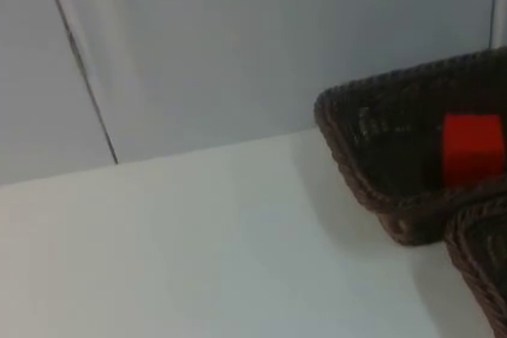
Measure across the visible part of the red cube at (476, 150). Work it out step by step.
Physical size ≈ 5.1 cm
Edge pixels: (443, 150), (505, 150)
Size in pixels = 505 − 443 = 62 px
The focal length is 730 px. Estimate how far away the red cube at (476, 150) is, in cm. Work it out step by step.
Distance from the camera = focal length × physical size ÷ size in pixels = 730 × 5.1 ÷ 62 = 60.0 cm
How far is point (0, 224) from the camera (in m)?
0.704
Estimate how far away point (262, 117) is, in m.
0.757
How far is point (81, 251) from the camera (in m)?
0.669
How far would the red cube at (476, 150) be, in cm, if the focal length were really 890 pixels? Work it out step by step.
Distance from the camera = focal length × physical size ÷ size in pixels = 890 × 5.1 ÷ 62 = 73.2 cm
